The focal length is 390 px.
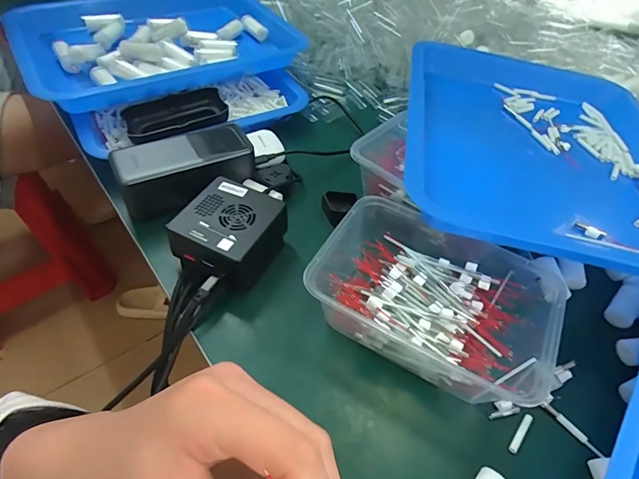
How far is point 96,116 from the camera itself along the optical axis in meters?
0.467

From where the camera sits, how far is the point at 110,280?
113.7 centimetres

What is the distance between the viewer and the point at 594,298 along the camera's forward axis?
1.163ft

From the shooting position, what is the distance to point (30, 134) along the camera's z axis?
73.3 centimetres

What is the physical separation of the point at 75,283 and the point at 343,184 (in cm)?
97.6

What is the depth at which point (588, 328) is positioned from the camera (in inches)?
13.58

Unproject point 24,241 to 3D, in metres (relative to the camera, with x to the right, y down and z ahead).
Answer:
(-0.840, 0.006, 1.117)

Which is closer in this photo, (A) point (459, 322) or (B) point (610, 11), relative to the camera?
(A) point (459, 322)

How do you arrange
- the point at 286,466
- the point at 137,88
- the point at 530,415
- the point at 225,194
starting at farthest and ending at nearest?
the point at 137,88 → the point at 225,194 → the point at 530,415 → the point at 286,466

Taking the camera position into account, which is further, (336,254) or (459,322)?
(336,254)

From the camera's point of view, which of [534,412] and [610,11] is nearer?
[534,412]

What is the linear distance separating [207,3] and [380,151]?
0.440 meters

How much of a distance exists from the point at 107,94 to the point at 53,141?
0.426m

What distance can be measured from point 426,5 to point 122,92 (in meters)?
0.448

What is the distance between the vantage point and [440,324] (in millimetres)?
296

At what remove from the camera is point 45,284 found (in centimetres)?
96.5

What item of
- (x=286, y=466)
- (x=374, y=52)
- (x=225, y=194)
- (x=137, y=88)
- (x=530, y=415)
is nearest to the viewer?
(x=286, y=466)

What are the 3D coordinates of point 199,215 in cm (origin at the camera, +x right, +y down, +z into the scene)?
(-10.0, -2.0, 32.6)

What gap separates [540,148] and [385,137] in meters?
0.161

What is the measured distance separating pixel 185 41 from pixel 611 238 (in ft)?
1.770

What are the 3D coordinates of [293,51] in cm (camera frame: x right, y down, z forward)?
(-3.4, -24.7, 51.5)

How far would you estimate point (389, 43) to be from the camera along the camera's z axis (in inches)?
21.41

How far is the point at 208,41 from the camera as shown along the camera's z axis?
1.709ft
